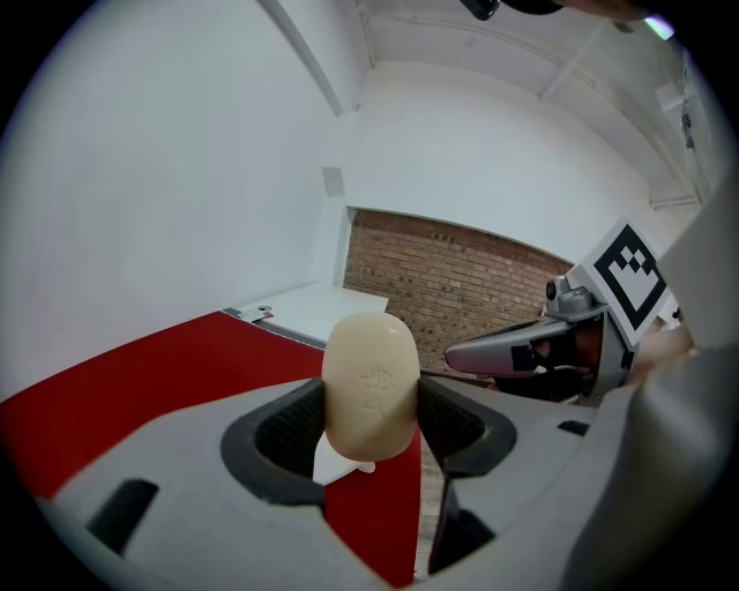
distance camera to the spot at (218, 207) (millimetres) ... 515
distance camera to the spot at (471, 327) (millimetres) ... 1527
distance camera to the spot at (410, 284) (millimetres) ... 1563
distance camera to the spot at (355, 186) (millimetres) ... 1333
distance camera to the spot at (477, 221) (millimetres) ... 1226
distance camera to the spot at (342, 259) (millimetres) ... 1556
